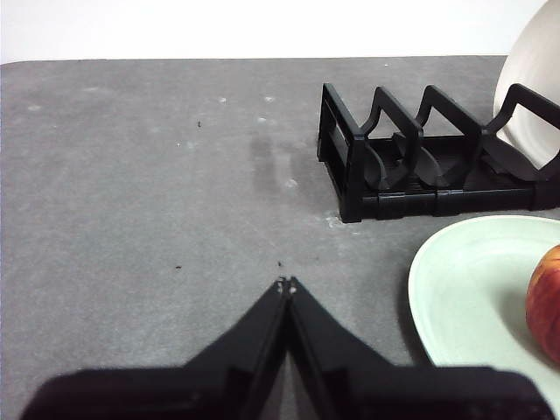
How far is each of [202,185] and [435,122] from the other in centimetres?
31.1

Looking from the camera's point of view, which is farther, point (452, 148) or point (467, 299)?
point (452, 148)

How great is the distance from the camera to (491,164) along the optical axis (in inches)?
15.50

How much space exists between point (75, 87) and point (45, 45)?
16.4cm

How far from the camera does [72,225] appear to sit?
0.318 meters

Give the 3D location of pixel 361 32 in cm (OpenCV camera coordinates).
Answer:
(13.5, -31.9, 71.5)

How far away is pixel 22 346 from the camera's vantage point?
0.231 metres

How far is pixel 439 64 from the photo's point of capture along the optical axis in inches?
27.74

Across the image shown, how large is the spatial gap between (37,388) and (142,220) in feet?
0.477

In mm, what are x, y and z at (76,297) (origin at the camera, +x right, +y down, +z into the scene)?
(-137, 56, 260)

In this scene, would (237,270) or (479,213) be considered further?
(479,213)

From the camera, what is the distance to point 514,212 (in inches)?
13.90

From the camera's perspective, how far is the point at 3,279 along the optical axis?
27.1 centimetres

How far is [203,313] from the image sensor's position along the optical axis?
25.3 cm

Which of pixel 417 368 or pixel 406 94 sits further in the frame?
pixel 406 94

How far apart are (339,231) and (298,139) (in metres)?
0.168

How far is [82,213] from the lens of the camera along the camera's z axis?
330 millimetres
